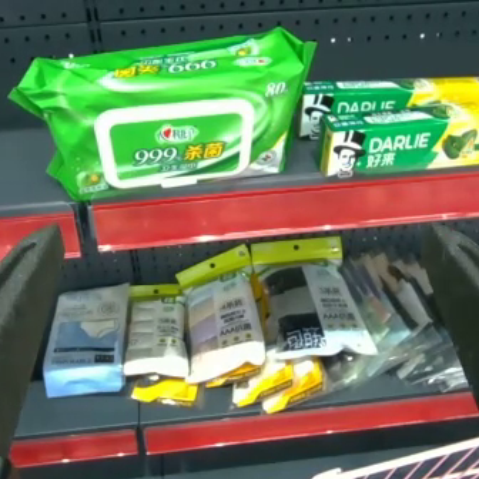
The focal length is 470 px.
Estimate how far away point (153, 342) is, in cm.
74.0
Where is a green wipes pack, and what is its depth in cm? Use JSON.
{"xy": [166, 116], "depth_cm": 32.1}
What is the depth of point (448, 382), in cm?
73.1
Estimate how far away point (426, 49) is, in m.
0.62
